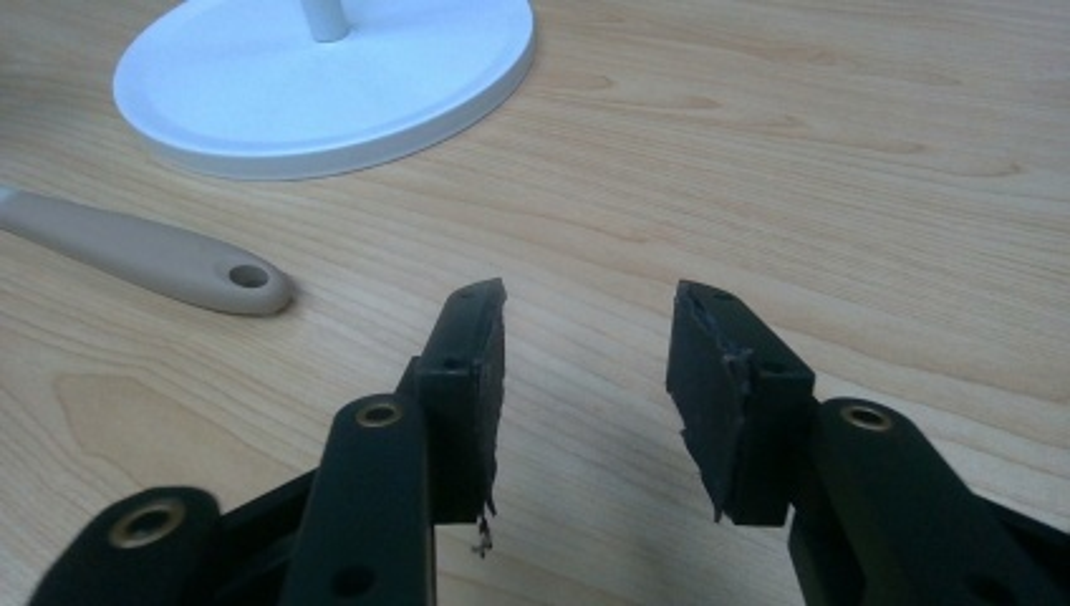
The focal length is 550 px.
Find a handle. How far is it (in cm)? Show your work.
Location: (167, 258)
Endpoints: (133, 281), (152, 224)
Span in pixels = sqrt((152 - 133)**2 + (281 - 224)**2) = 60 px
True span ~ 2.0 cm
Distance from the camera = focal length * true span / span in pixels = 550 * 2.0 / 60 = 18.3 cm
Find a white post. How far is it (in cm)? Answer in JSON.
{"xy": [331, 26], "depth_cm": 27.4}
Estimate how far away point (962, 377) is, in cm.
15.7
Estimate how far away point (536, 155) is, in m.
0.229
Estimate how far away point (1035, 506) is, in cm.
13.5
